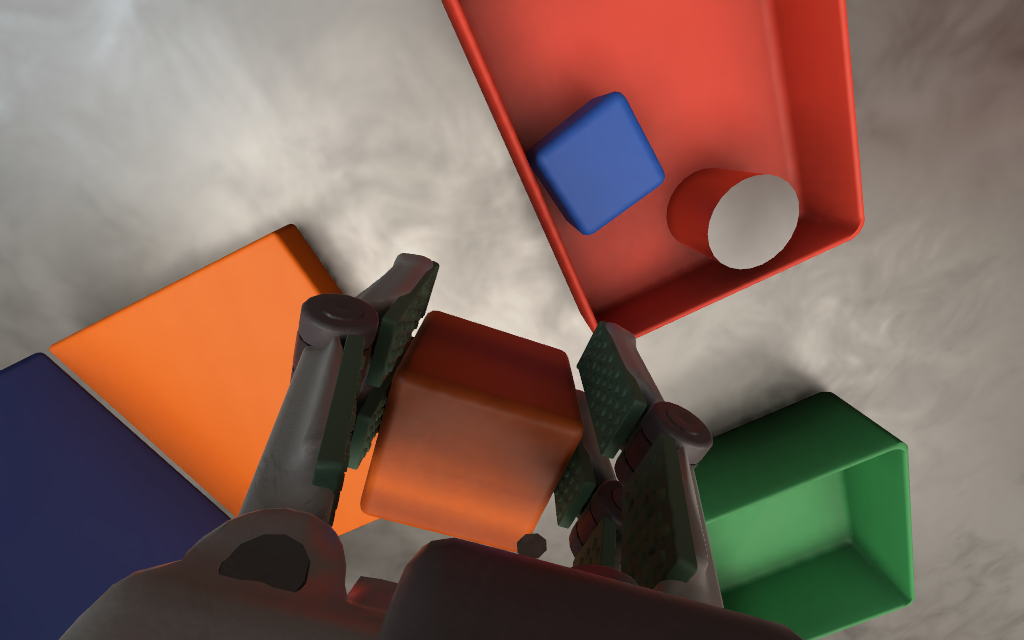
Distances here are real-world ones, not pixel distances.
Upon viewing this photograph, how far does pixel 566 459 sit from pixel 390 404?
0.054m

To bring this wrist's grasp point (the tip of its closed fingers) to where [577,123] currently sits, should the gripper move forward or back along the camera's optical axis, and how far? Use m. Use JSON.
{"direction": "forward", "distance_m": 0.071}

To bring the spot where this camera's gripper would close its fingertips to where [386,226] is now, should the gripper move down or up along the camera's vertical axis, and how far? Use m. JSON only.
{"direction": "up", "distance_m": 0.078}

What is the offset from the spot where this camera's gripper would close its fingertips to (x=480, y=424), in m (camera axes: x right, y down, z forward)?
(-0.003, 0.011, -0.018)

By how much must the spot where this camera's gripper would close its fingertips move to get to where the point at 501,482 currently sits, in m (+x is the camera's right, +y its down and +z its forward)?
(0.002, 0.031, -0.009)

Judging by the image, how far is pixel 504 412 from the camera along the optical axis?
11.6 centimetres

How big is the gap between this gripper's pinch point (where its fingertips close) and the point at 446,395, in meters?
0.025

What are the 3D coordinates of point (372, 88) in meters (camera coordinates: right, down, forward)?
(-0.079, -0.131, 0.230)

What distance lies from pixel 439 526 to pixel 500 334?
0.068 m

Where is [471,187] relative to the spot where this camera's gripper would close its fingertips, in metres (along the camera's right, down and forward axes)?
(-0.020, -0.102, 0.122)

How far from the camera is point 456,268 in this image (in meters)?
0.277

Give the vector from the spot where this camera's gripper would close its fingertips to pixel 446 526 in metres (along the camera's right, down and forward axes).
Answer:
(-0.016, 0.049, -0.002)

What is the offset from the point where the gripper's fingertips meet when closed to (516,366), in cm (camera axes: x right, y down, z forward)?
(0.7, -0.3, 0.1)

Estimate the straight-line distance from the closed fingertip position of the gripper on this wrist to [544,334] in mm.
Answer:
173

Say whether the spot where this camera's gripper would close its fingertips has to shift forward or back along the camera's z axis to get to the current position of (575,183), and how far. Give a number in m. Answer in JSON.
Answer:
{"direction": "forward", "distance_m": 0.080}

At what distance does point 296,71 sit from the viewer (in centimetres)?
22.4

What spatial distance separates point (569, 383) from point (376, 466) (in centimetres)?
6.6

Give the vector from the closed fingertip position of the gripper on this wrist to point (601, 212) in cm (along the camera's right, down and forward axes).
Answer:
(5.4, -7.7, 8.8)

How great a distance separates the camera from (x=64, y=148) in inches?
8.96

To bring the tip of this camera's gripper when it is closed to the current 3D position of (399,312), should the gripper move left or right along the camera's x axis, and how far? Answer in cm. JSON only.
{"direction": "left", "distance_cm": 2.1}
